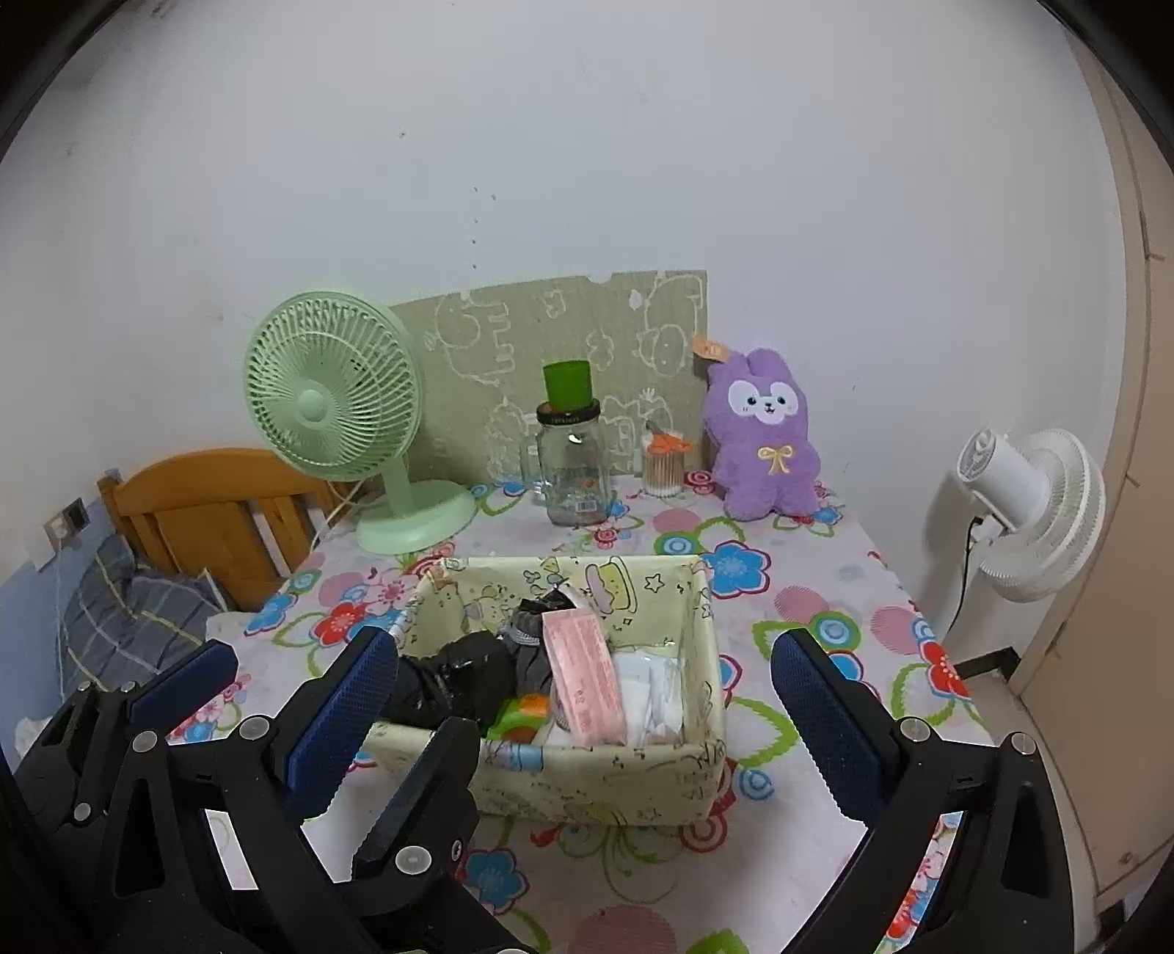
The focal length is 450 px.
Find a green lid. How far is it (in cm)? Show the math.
Location: (569, 379)
Edge pixels: (565, 361), (572, 410)
Apparent size = √((572 - 565)² + (410 - 361)²) = 49 px
Physical size ≈ 5.4 cm
Depth = focal length × physical size / apparent size = 450 × 5.4 / 49 = 49.6 cm
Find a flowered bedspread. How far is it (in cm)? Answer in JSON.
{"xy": [637, 879], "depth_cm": 18.7}
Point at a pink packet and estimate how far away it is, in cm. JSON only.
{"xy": [572, 634], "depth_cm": 25.3}
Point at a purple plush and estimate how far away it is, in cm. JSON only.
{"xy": [756, 409], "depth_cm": 49.6}
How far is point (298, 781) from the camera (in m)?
0.057
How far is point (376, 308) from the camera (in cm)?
36.5
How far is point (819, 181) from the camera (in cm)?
42.9
